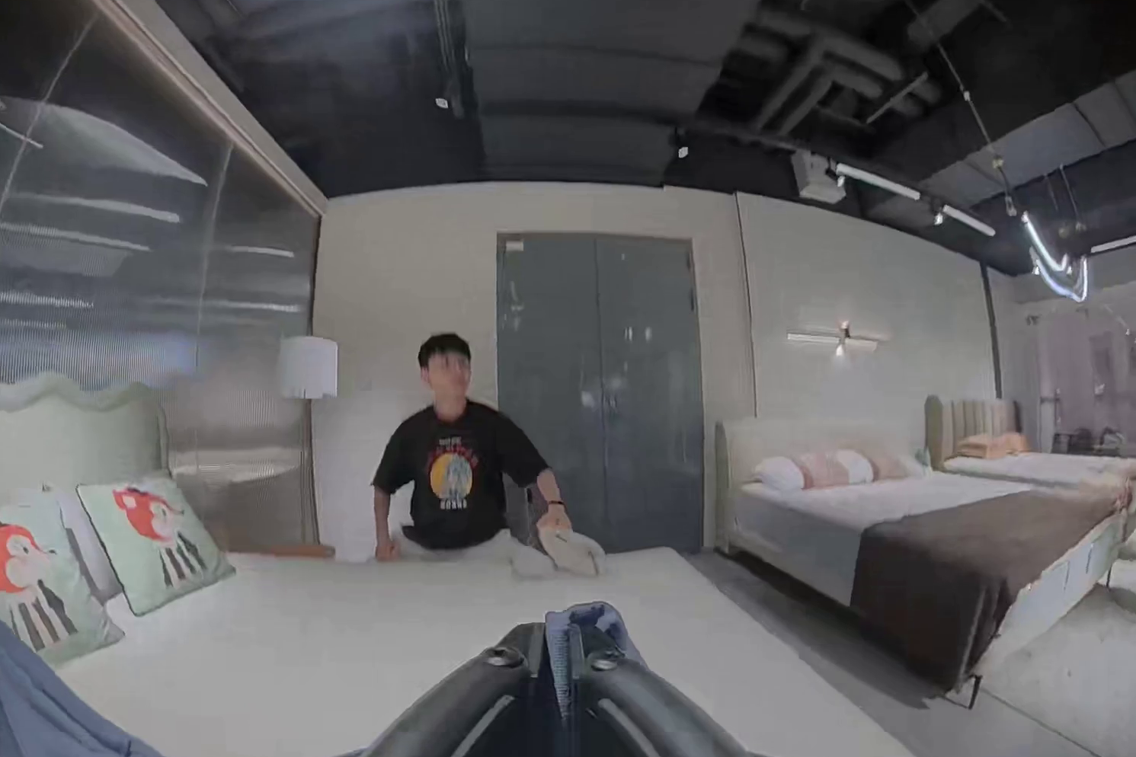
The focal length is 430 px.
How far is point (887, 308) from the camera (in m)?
3.125
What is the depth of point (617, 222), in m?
2.927
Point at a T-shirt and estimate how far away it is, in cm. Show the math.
Pixel: (457, 461)
Edges: (409, 536), (497, 411)
Size in the image = √((497 - 409)² + (536 - 411)²) = 153 px
Real size ≈ 58.1 cm
Distance = focal length × real size / size in the image = 430 × 58.1 / 153 = 163.3 cm
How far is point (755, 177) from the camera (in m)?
3.012
